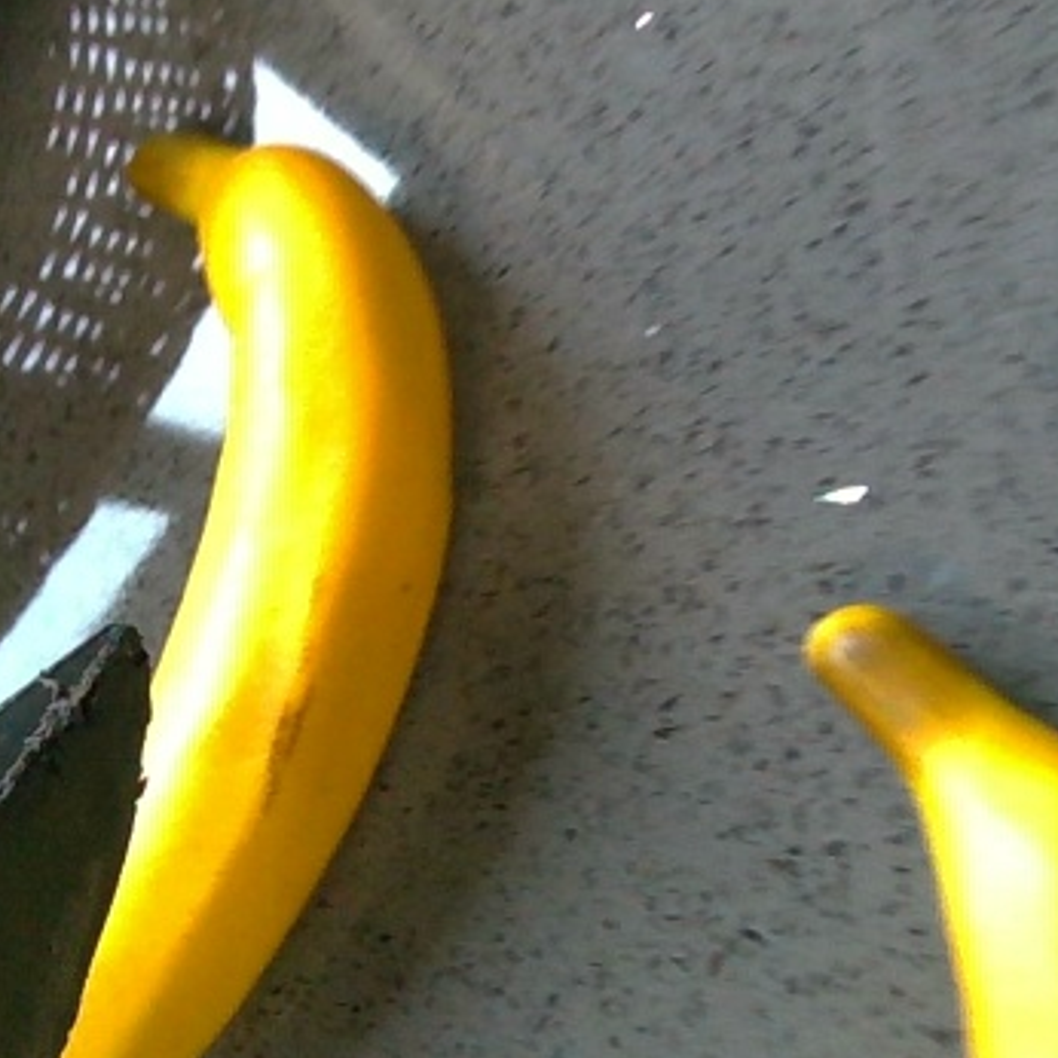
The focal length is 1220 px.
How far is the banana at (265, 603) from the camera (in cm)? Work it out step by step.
Physical size ~ 14.9 cm
Opposite edges: (227, 1020), (307, 150)
Apparent size = sqrt((307 - 227)**2 + (1020 - 150)**2) = 874 px
Distance from the camera = focal length * physical size / apparent size = 1220 * 14.9 / 874 = 20.8 cm
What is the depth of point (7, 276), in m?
0.27
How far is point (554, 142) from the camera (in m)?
0.23
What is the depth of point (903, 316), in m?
0.21
